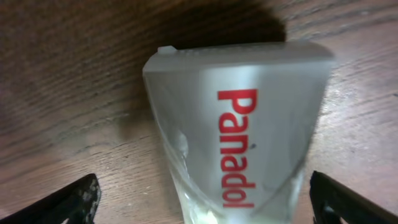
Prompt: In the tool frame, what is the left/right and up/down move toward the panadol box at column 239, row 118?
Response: right 0.014 metres, then up 0.042 metres

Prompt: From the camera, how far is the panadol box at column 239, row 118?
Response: 0.065 metres

